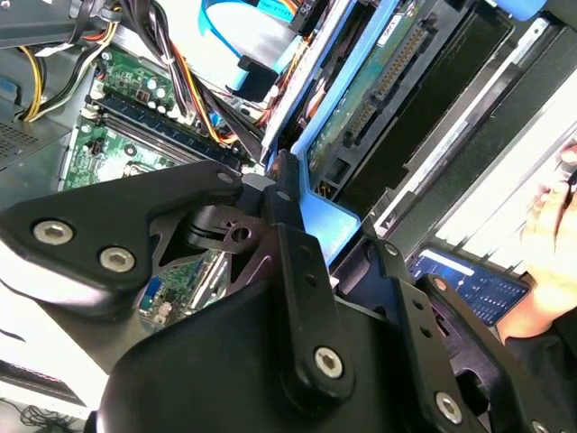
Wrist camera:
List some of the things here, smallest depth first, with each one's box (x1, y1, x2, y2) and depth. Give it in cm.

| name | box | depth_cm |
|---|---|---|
| black cable | [120, 0, 262, 161] | 23.3 |
| black cable | [39, 45, 100, 112] | 29.5 |
| multicolored wire bundle | [20, 23, 119, 122] | 30.8 |
| green motherboard | [96, 48, 186, 123] | 30.8 |
| black RAM module | [90, 91, 243, 172] | 31.3 |
| green motherboard | [61, 118, 216, 331] | 34.5 |
| dark blue circuit board | [409, 249, 529, 327] | 43.9 |

